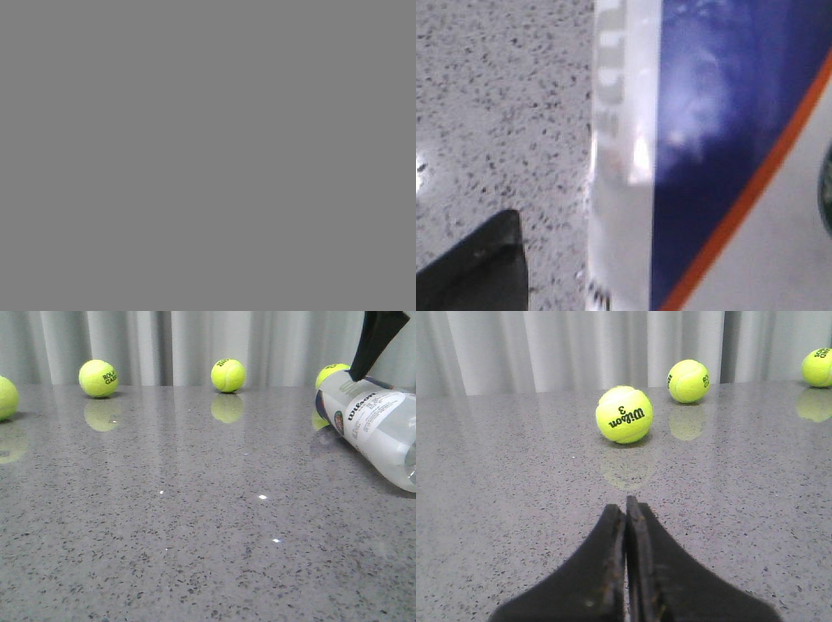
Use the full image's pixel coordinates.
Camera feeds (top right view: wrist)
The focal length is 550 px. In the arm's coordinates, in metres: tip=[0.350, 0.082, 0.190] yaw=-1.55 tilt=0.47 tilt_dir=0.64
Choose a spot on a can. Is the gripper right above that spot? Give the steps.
Can: pixel (731, 107)
Spot straight below the gripper: (712, 240)
Gap right in the image ≈ 0.005 m
Gap up in the image ≈ 0.029 m
Image right, in the arm's axes = (cos(yaw), sin(yaw)) = (cos(-1.55), sin(-1.55)) = (0.021, -1.000)
Image up, in the arm's axes = (-sin(yaw), cos(yaw)) = (1.000, 0.021)
Move = gap right × image right + gap up × image up = 0.005 × (0.021, -1.000) + 0.029 × (1.000, 0.021) = (0.029, -0.004) m
Goal = tip + move = (0.350, 0.082) + (0.029, -0.004) = (0.379, 0.078) m
Length of the move = √(0.029² + (-0.004)²) = 0.029 m
Lined up (within 0.02 m)? 0.029 ≥ 0.02, so no
